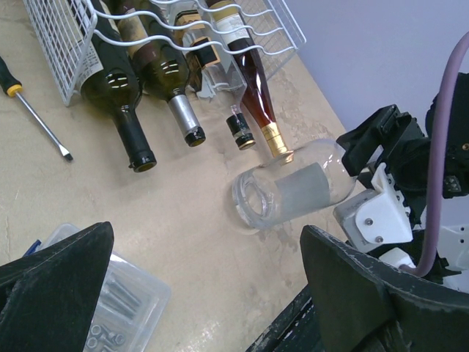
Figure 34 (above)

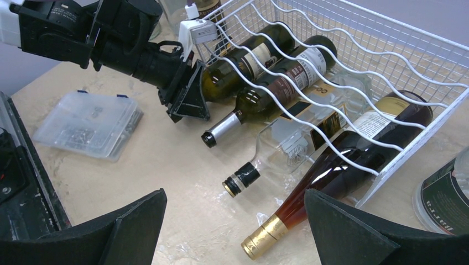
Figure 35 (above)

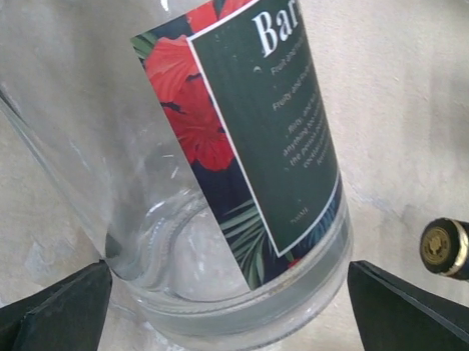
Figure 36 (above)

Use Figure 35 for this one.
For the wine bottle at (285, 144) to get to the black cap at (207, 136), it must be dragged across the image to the left.
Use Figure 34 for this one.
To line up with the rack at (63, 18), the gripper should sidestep left.
